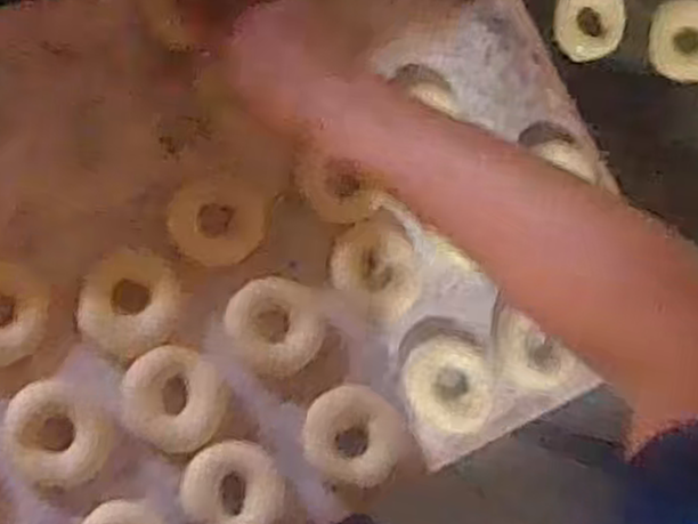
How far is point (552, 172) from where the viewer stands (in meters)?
0.51

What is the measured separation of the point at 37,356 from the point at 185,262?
0.396 feet

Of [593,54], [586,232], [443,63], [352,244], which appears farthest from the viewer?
[593,54]

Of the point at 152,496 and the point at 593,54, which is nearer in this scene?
the point at 152,496

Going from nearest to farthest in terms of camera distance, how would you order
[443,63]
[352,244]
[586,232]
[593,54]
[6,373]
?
[586,232] < [6,373] < [352,244] < [443,63] < [593,54]

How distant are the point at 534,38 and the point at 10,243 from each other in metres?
0.48

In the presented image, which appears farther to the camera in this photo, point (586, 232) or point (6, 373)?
point (6, 373)

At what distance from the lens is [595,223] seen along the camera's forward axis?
482mm

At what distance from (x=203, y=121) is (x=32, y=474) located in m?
0.28

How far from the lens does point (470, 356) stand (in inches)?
27.69

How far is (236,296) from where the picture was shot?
0.64 meters

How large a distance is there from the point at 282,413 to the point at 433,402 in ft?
0.39

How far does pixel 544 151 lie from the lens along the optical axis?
2.617 ft

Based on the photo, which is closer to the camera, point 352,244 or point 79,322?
point 79,322

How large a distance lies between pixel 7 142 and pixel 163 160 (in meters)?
0.11

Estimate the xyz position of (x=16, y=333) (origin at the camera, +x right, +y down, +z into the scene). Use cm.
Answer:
(-22.0, 4.7, 57.7)

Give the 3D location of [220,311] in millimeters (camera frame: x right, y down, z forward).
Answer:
(-91, 35, 633)

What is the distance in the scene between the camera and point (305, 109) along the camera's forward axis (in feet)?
1.96

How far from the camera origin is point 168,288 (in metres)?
0.62

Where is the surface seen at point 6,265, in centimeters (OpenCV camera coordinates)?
(-23.0, 0.2, 58.6)

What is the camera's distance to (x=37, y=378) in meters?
0.57

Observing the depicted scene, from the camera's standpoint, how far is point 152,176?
64.8cm

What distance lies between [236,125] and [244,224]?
0.08 meters
